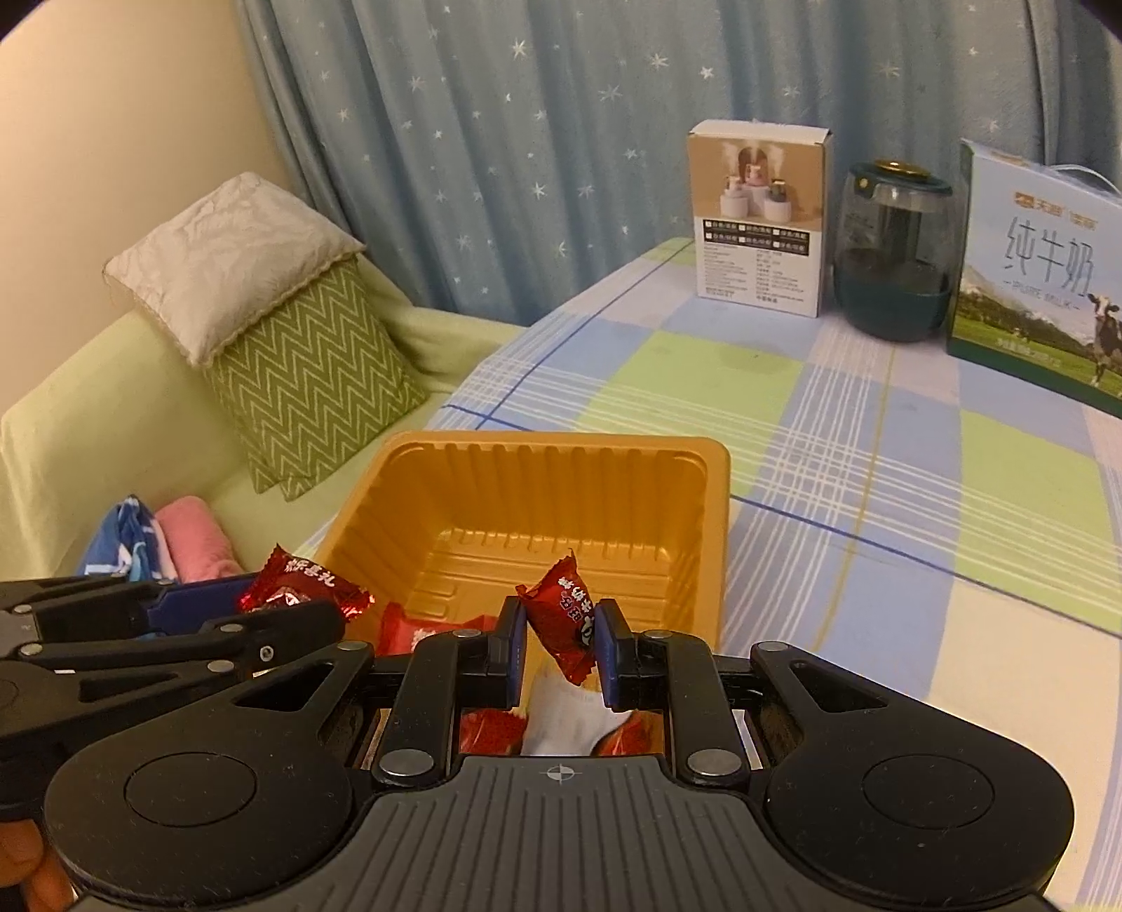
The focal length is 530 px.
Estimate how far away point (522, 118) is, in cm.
70.3
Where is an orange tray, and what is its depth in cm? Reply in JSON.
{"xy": [454, 518], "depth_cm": 34.9}
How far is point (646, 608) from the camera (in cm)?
28.6
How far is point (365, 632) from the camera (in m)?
0.280
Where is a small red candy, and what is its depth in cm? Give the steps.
Pixel: (559, 606)
Edges: (545, 575), (587, 675)
Span in the image = √((587 − 545)² + (675 − 575)²) = 108 px
Physical span ≈ 3.1 cm
Depth = focal length × physical span / span in the image = 530 × 3.1 / 108 = 15.2 cm
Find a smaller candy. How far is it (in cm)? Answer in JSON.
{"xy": [286, 581], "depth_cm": 17.5}
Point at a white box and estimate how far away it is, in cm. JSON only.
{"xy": [757, 179], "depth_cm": 40.7}
